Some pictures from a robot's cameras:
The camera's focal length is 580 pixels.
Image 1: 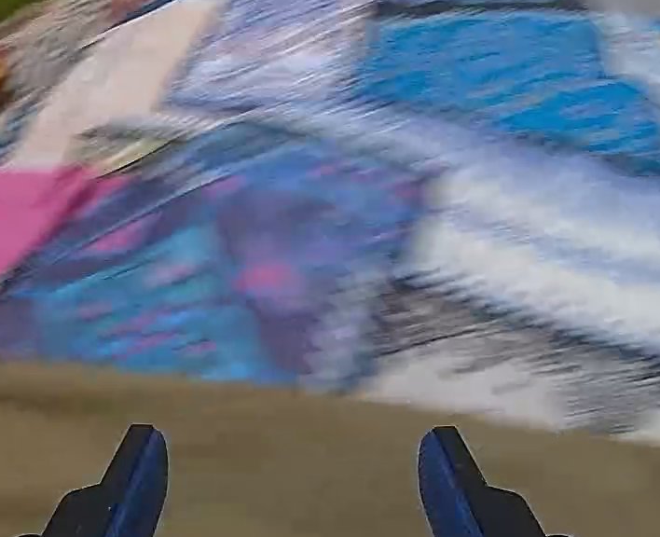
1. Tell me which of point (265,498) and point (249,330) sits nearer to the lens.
Point (265,498) is nearer the lens.
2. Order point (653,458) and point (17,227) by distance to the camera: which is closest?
point (653,458)
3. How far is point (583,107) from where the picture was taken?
363 mm from the camera.
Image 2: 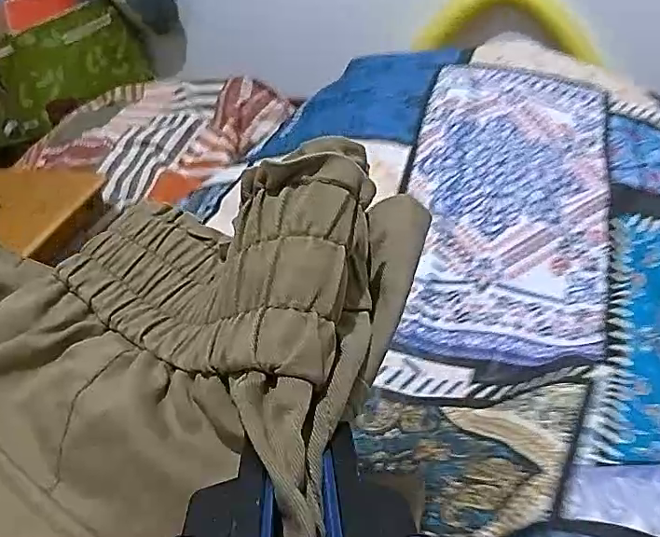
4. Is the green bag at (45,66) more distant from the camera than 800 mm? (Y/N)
Y.
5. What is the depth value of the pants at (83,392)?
Around 146 mm.
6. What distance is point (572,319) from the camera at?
Point (572,319) sits about 362 mm away.
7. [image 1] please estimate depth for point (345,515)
About 182 mm from the camera.
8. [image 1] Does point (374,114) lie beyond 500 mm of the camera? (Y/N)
N.
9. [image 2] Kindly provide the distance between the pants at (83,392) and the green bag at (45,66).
They're about 1388 mm apart.
